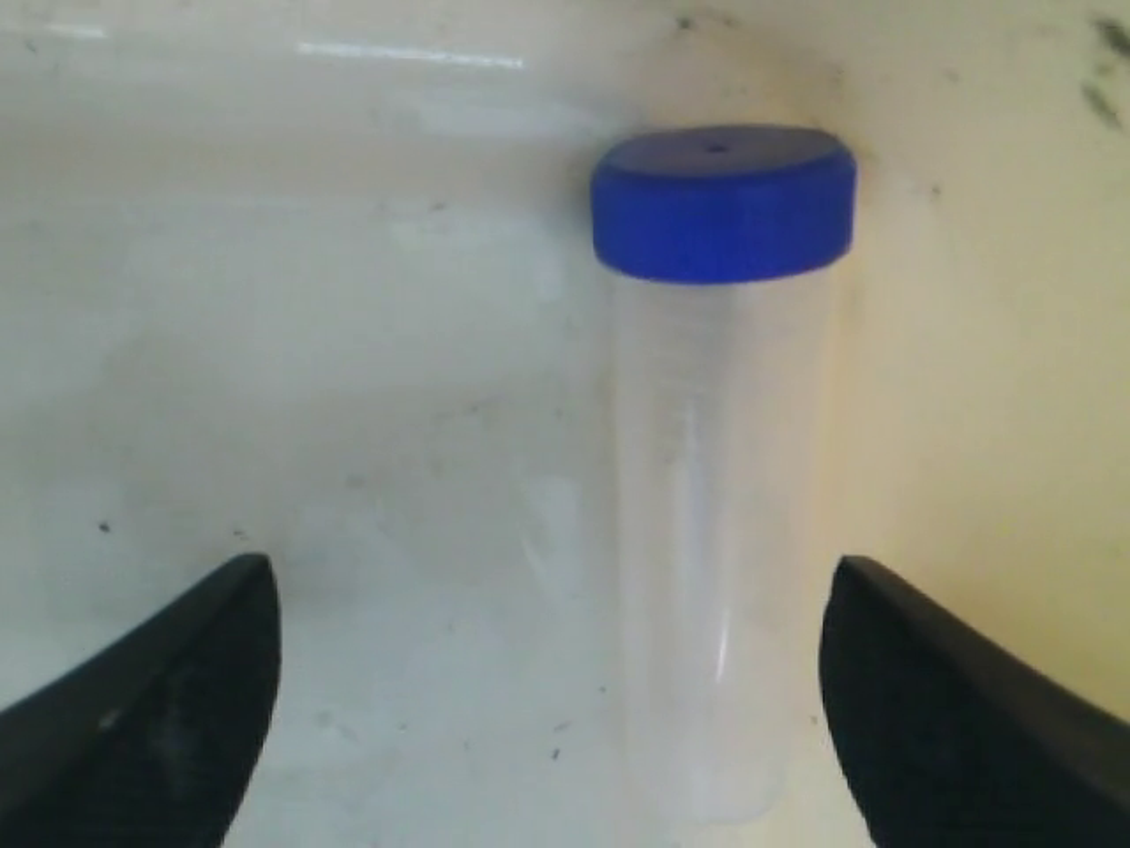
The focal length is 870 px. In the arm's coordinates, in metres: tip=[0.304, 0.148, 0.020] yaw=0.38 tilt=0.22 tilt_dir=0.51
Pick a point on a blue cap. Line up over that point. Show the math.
Blue cap: pixel (724, 202)
Where the gripper would land: (534, 558)
Gap right in the picture ≈ 0.015 m
Gap up in the picture ≈ 0.057 m
Picture right, in the arm's axes = (cos(yaw), sin(yaw)) = (cos(0.38), sin(0.38)) = (0.929, 0.371)
Picture up, in the arm's axes = (-sin(yaw), cos(yaw)) = (-0.371, 0.929)
Move = gap right * picture right + gap up * picture up = 0.015 * (0.929, 0.371) + 0.057 * (-0.371, 0.929) = (-0.007, 0.059) m
Goal = tip + move = (0.304, 0.148) + (-0.007, 0.059) = (0.297, 0.207) m
Length of the move = sqrt((-0.007)^2 + 0.059^2) = 0.059 m
Lined up already (within 0.02 m)? 0.059 >= 0.02, so no
